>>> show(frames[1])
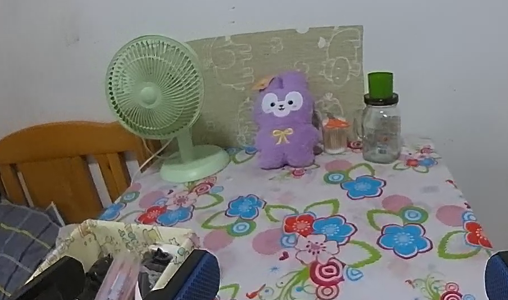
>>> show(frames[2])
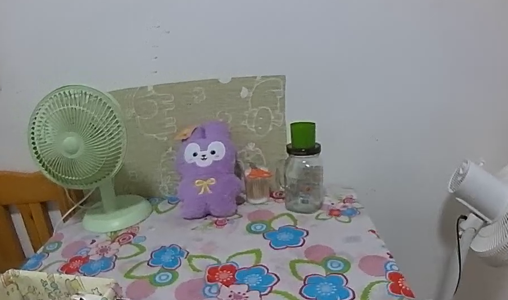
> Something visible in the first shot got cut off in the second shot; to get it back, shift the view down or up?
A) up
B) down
B
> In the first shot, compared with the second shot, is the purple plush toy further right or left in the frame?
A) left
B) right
B
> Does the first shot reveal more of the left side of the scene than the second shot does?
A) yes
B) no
A
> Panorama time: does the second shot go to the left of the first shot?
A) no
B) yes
A
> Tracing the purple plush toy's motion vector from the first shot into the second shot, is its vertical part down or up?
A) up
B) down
B
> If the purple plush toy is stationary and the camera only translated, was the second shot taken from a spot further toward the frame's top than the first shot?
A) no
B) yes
B
